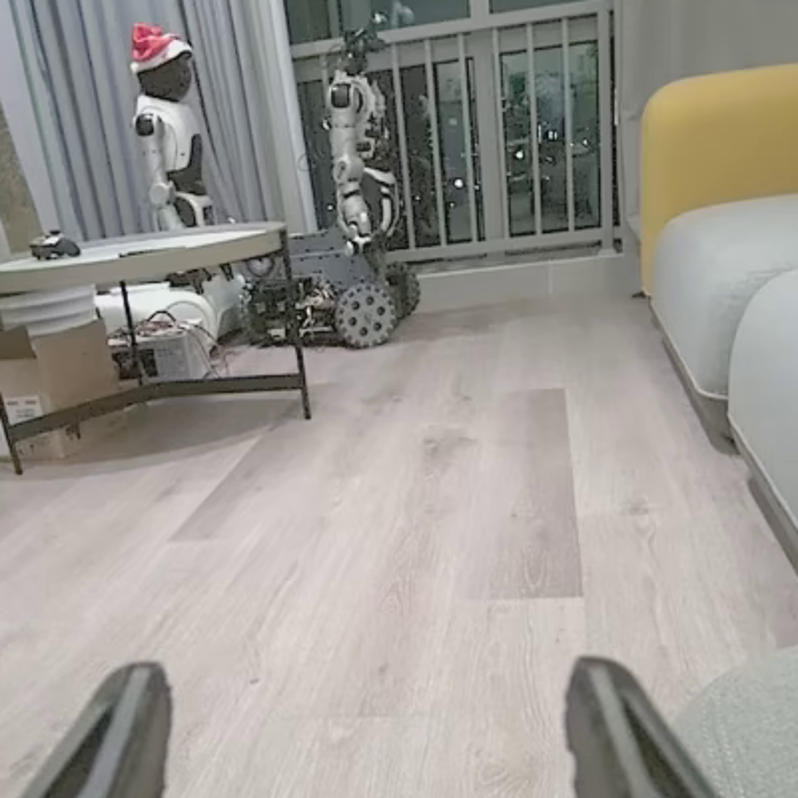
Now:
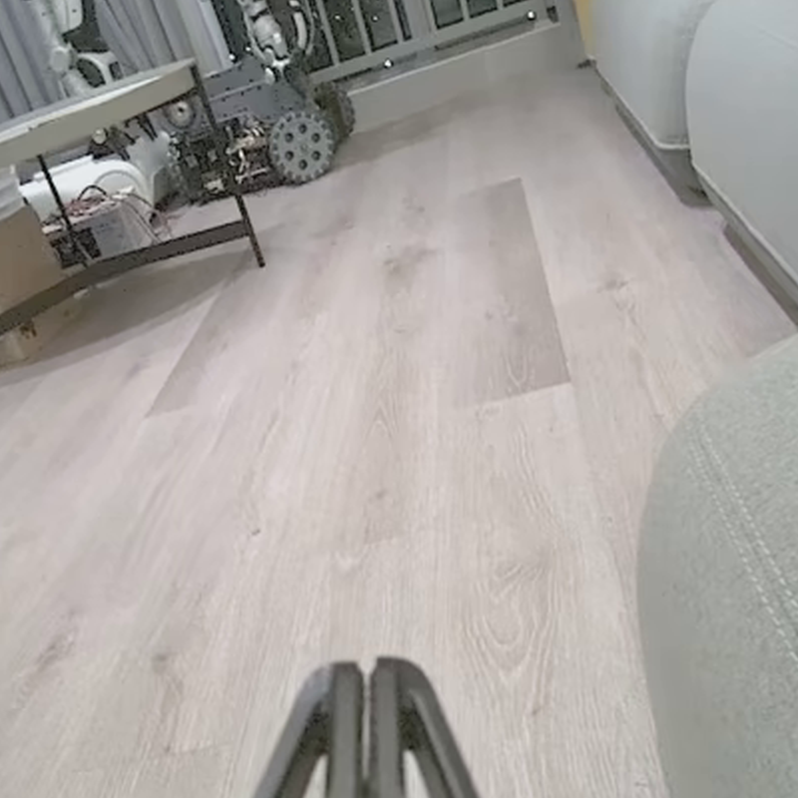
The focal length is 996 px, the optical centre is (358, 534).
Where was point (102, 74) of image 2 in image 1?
[195, 215]
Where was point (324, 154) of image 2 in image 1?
[384, 327]
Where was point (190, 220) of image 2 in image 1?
[248, 360]
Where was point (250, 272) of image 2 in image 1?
[295, 421]
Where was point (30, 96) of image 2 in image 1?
[125, 221]
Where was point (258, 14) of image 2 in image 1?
[350, 193]
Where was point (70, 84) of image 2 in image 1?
[164, 218]
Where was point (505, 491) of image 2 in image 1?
[503, 698]
